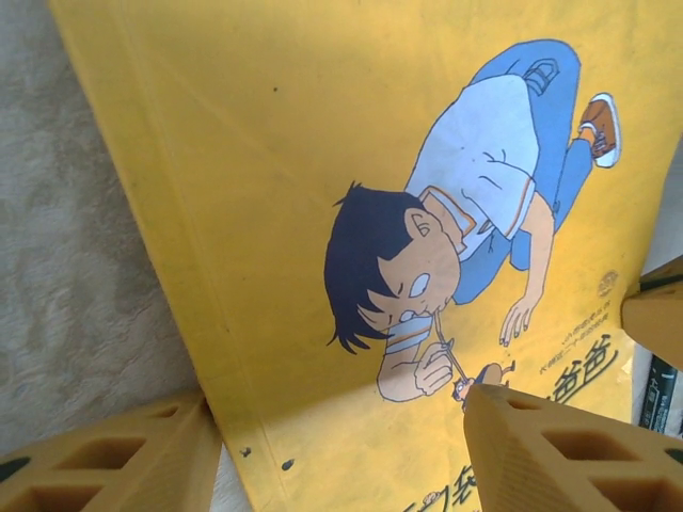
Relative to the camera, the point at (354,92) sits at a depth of 3.1 in.
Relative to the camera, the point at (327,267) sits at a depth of 3.4 in.
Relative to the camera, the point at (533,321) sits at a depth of 5.1 in.
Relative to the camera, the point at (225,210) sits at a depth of 2.9 in.
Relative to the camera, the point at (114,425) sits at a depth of 2.9 in.
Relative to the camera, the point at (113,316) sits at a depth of 3.1 in.
